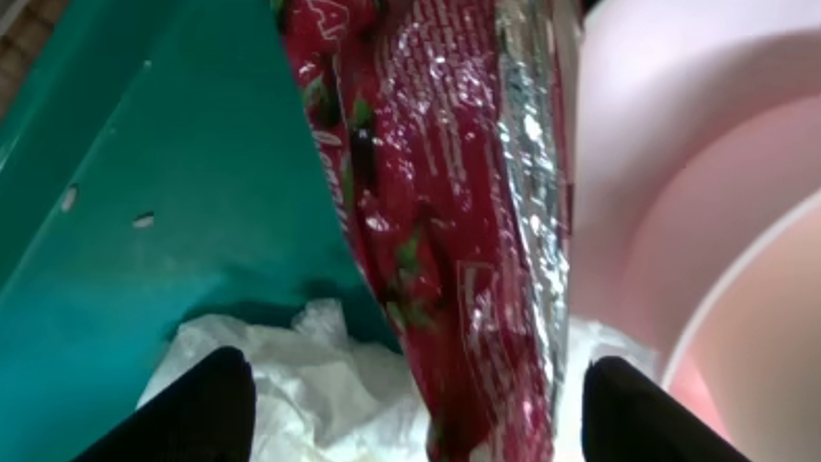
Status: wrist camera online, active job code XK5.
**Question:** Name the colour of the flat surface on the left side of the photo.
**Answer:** The flat surface on the left is green, with a teal tint.

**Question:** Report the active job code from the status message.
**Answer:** The active job code is XK5.

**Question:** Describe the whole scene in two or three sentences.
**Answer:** A shiny dark red wrapper with a silvery strip hangs in the middle of the view, between two black gripper tips at the bottom edge. Behind it are a green surface with a few small specks and some crumpled white material that looks like tissue. On the right is a pale pink, rounded object that is only partly in view.

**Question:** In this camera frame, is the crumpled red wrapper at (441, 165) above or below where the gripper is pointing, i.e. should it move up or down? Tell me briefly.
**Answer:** Up from the camera's view.

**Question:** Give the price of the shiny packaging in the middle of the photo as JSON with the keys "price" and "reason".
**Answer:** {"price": null, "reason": "The price can't be told from the photo."}

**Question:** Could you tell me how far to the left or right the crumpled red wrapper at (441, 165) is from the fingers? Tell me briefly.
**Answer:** For the crumpled red wrapper at (441, 165): 0.4 cm to the right.

